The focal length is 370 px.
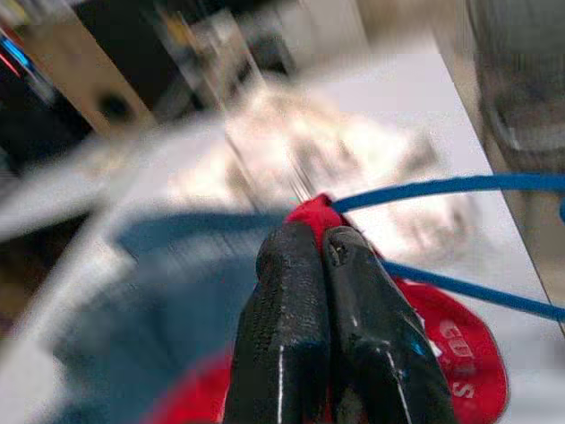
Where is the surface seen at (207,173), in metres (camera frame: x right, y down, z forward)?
(-0.116, -0.058, 0.558)

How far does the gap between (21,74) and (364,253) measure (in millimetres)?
1265

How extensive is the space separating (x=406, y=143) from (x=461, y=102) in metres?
0.142

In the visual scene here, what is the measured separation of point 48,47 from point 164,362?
3.104 ft

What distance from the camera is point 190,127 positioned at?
85.8 centimetres

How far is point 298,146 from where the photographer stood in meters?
0.444

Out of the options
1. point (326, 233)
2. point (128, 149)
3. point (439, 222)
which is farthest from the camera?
point (128, 149)

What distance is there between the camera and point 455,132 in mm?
472

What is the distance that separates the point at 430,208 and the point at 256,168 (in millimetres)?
208

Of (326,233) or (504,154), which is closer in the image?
(326,233)

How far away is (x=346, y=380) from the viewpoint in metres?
0.058

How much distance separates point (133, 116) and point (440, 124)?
0.868 m

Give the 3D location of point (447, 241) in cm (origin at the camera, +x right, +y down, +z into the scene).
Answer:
(15.7, 2.9, 34.3)

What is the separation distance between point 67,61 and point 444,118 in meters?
0.949

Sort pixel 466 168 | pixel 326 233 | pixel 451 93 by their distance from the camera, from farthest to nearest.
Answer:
pixel 451 93, pixel 466 168, pixel 326 233

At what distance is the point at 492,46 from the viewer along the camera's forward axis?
2.763 ft

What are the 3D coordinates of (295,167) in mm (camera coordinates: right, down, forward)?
(15, -51, 424)

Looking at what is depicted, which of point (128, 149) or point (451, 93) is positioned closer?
point (451, 93)

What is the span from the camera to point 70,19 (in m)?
0.874

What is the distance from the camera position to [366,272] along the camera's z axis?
0.217 feet

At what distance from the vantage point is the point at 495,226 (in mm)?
352

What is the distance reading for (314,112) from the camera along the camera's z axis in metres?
0.563
